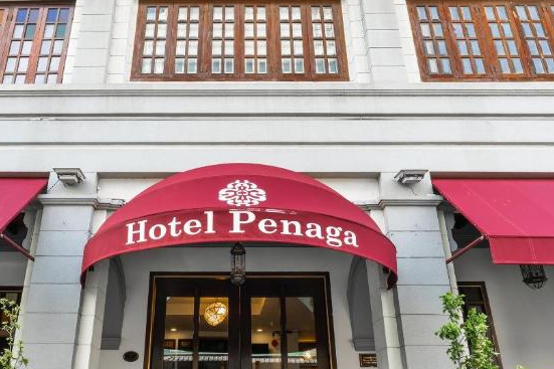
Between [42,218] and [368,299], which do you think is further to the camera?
[368,299]

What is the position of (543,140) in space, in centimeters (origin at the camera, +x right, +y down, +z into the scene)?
(405, -67, 788)

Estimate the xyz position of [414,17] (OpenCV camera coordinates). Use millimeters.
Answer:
(2423, -2992, 8980)

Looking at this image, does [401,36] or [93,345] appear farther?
[401,36]

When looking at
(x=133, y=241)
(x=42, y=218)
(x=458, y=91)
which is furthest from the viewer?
(x=458, y=91)

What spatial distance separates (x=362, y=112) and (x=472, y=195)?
204cm

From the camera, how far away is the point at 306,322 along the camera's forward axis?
8628mm

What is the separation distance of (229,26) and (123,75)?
85.0 inches

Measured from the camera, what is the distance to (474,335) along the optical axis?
5.65 metres

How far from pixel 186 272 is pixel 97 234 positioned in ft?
10.2

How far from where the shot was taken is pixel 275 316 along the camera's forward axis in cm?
854

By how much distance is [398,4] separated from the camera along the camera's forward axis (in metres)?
8.92

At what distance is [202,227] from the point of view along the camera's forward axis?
5.24m

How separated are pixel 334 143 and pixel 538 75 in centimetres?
381

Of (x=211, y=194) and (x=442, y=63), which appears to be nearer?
(x=211, y=194)

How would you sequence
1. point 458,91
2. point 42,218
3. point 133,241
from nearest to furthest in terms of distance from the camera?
point 133,241 < point 42,218 < point 458,91

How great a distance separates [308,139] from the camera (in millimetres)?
7569

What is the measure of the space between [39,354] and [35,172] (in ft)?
8.75

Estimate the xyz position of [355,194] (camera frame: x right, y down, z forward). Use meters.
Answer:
(1.14, 0.16, 7.37)

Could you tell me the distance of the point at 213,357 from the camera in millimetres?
8116

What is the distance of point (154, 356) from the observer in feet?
26.6

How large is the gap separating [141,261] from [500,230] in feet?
19.5

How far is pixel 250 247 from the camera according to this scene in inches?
354
